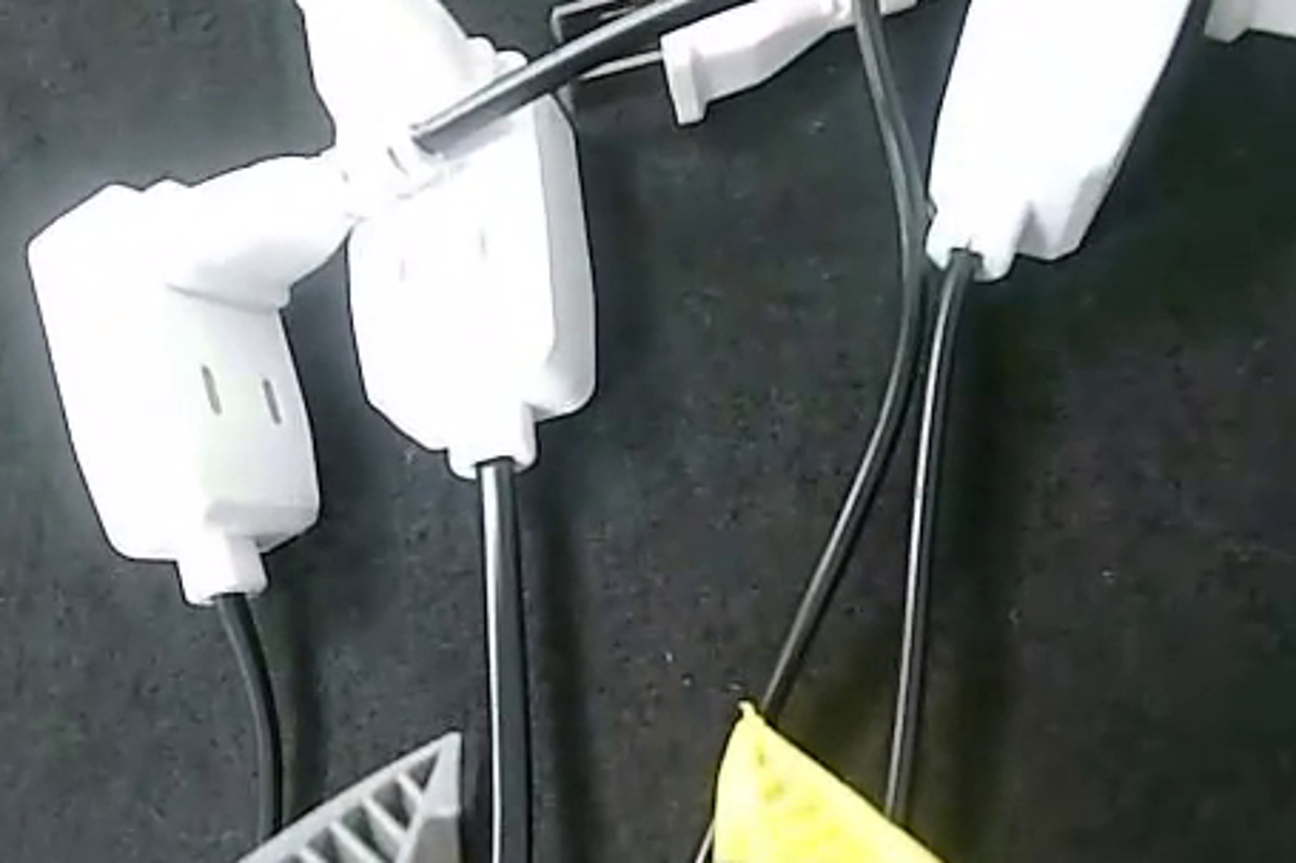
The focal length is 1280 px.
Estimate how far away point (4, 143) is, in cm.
24.6
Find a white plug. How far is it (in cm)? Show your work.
Pixel: (163, 280)
Endpoints: (180, 186), (261, 550)
Span in pixels = sqrt((261 - 180)^2 + (550 - 186)^2) = 373 px
Real span: about 5.1 cm
Distance from the camera = focal length * real span / span in pixels = 1280 * 5.1 / 373 = 17.5 cm
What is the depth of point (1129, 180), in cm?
15.8
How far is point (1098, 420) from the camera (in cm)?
15.2
